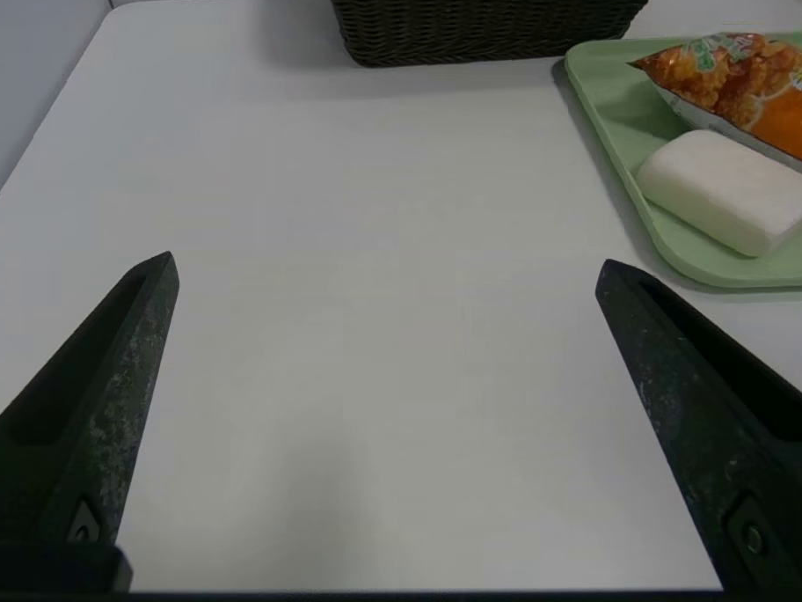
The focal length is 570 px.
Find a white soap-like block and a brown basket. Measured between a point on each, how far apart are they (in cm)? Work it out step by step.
White soap-like block: at (732, 191), depth ~ 31.4 cm
Brown basket: at (423, 15), depth ~ 43.1 cm
Difference in the image plane ~ 21.9 cm
Depth difference = 43.1 - 31.4 = 11.7 cm
Distance = sqrt(difference in the image plane**2 + depth difference**2) = sqrt(21.9**2 + 11.7**2) = 24.8 cm
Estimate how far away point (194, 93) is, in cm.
46.8
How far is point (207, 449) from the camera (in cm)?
26.2
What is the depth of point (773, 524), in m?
0.07
